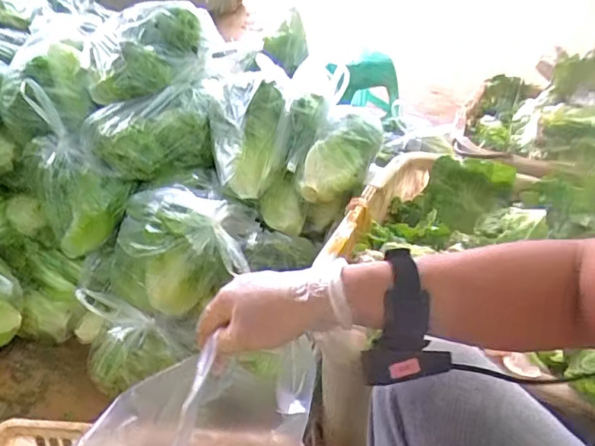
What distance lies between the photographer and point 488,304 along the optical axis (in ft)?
1.30

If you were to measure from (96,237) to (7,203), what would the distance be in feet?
0.82

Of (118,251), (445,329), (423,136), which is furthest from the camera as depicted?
(423,136)

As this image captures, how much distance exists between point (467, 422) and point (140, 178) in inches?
26.82

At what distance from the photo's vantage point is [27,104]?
2.982ft

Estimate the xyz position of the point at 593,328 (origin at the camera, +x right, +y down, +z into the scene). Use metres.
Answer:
(0.218, 0.078, 0.379)

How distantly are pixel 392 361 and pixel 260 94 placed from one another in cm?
60.0

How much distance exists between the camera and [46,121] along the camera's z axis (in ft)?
3.02

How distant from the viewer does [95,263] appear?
3.192 ft

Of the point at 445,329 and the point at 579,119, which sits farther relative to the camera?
the point at 579,119

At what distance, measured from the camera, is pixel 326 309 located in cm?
39.9

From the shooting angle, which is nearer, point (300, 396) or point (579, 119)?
point (300, 396)

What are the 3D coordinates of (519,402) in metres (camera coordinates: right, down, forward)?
(0.200, 0.162, 0.464)

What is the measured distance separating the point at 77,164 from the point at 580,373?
0.84m

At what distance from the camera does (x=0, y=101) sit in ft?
3.09

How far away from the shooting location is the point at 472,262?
386 millimetres

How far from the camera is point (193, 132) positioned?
36.69 inches

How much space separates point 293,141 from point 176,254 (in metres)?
0.29

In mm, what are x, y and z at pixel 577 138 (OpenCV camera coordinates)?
(536, -162, 984)

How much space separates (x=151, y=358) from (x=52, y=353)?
1.036 feet

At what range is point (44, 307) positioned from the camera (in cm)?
95.7

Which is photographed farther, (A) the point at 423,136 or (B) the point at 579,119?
(A) the point at 423,136

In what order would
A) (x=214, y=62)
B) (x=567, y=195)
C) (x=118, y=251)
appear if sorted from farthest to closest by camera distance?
(x=214, y=62) → (x=118, y=251) → (x=567, y=195)
